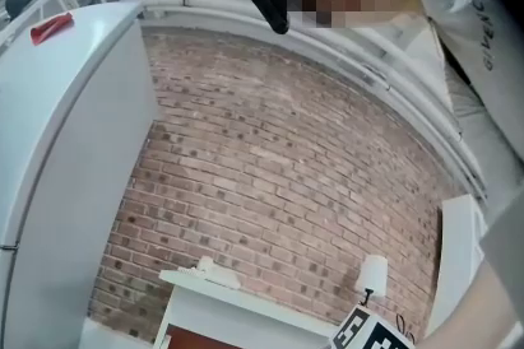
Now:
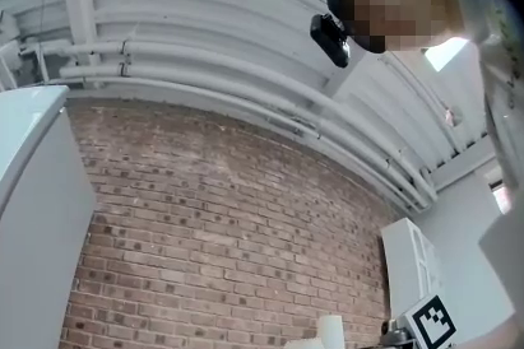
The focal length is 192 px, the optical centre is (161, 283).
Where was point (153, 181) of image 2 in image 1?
[214, 98]
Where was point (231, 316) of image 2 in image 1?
[277, 232]
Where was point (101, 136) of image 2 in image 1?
[163, 59]
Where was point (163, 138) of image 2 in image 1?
[226, 63]
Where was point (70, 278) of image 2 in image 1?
[127, 178]
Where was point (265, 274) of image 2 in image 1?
[318, 201]
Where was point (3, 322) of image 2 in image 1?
[72, 175]
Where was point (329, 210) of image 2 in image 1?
[391, 162]
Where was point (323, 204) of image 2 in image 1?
[386, 154]
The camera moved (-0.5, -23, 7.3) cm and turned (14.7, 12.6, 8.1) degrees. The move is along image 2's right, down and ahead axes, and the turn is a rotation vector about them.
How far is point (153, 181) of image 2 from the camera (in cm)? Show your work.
Match in image 1: (214, 98)
Lens distortion: too large to triangulate
Depth by eye: about 97.2 cm
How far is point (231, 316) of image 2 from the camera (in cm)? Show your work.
Match in image 1: (277, 232)
Lens distortion: too large to triangulate
Depth by eye: about 87.0 cm
